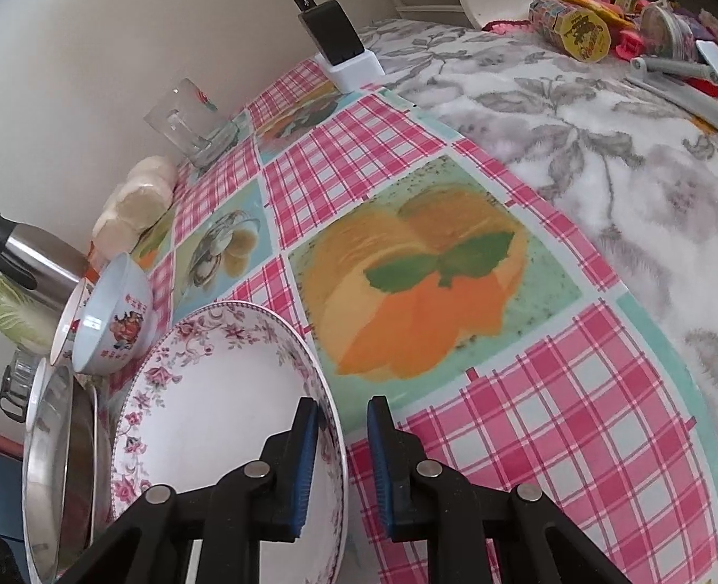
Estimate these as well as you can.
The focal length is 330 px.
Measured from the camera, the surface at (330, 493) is 104 millimetres away.
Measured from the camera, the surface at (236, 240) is 239 millimetres away.
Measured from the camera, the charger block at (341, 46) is 254 millimetres away.
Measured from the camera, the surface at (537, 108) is 161 millimetres away.
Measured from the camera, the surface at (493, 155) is 160 millimetres away.
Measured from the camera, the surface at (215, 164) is 372 millimetres away.
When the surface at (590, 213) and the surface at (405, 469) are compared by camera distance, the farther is the surface at (590, 213).
